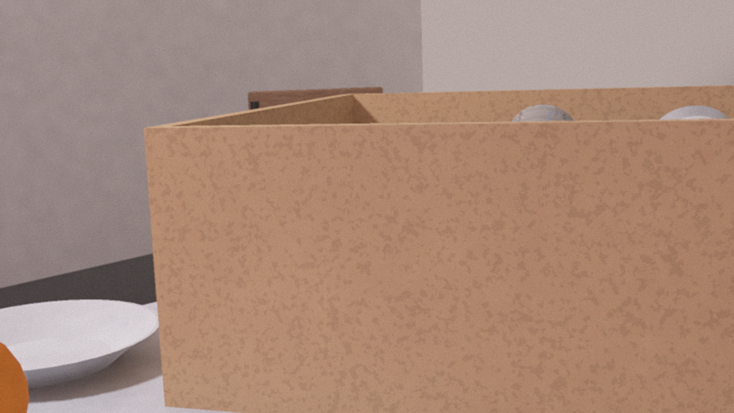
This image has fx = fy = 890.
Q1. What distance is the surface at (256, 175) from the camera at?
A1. 50.3 cm from the camera.

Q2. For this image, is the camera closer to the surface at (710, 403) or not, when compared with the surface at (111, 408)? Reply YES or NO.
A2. YES

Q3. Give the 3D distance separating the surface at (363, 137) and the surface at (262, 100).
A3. Best guess: 232.4 cm.

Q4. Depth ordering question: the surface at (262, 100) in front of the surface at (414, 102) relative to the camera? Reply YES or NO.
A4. NO

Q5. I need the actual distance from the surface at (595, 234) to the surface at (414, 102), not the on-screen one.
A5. That's roughly 43.1 cm.

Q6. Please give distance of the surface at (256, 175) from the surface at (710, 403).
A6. Roughly 27.0 cm.

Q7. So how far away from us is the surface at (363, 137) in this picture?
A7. The surface at (363, 137) sits about 48.2 cm away.

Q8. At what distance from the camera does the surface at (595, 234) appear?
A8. Roughly 45.8 cm from the viewpoint.

